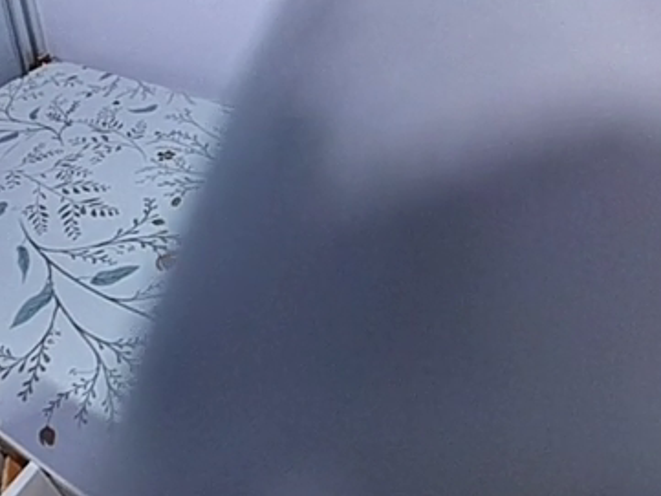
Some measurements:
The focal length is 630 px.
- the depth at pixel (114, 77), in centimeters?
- Around 60.1 cm.
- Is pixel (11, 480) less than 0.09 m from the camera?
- No.
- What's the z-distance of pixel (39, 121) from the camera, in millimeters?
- About 540 mm from the camera.
